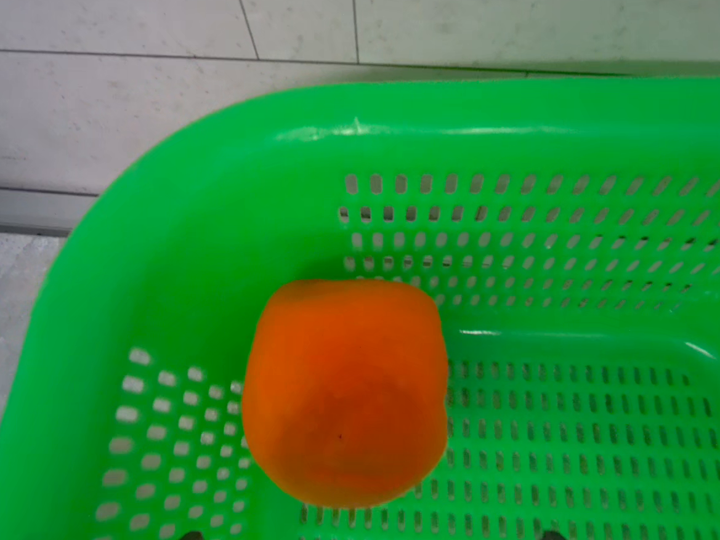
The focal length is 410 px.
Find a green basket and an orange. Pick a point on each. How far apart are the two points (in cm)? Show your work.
Green basket: pixel (688, 256), depth ≈ 13.7 cm
Orange: pixel (348, 364), depth ≈ 12.3 cm
Difference across the image ≈ 11.6 cm
Depth difference = 13.7 - 12.3 = 1.4 cm
Distance = sqrt(difference across the image^2 + depth difference^2) = sqrt(11.6^2 + 1.4^2) = 11.7 cm
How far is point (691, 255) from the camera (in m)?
0.137
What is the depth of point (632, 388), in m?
0.170
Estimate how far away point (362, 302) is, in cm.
13.4
